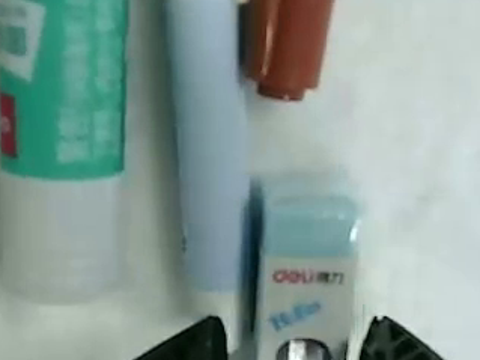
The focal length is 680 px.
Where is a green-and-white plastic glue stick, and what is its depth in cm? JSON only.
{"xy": [59, 62], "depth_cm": 12.0}
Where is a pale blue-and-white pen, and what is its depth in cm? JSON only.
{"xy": [209, 109], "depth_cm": 13.1}
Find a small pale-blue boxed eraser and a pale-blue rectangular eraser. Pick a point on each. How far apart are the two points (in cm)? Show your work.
Small pale-blue boxed eraser: pixel (303, 335), depth ≈ 14.4 cm
Pale-blue rectangular eraser: pixel (303, 244), depth ≈ 13.7 cm
Gap in the image plane ≈ 1.9 cm
Depth gap = 14.4 - 13.7 = 0.7 cm
Total distance = sqrt(gap in the image plane^2 + depth gap^2) = sqrt(1.9^2 + 0.7^2) = 2.0 cm
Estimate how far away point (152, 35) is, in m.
0.14
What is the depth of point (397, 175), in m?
0.16
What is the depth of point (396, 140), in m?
0.15
